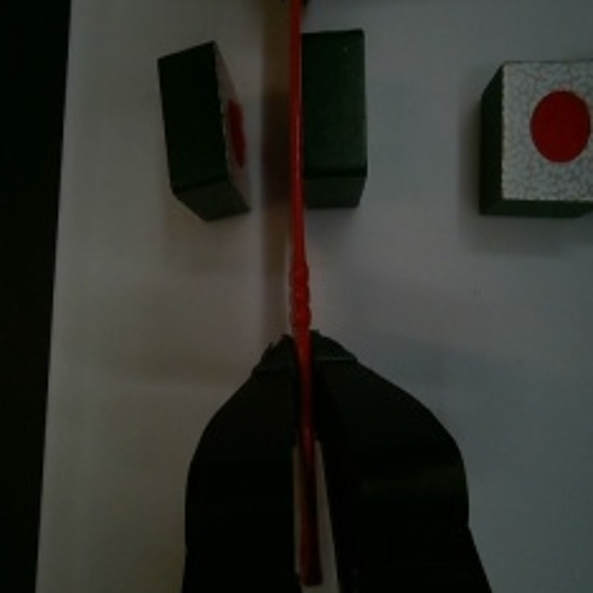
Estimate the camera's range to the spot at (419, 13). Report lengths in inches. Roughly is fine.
approx. 5 inches
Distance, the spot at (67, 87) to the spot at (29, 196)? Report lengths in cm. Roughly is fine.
approx. 3 centimeters
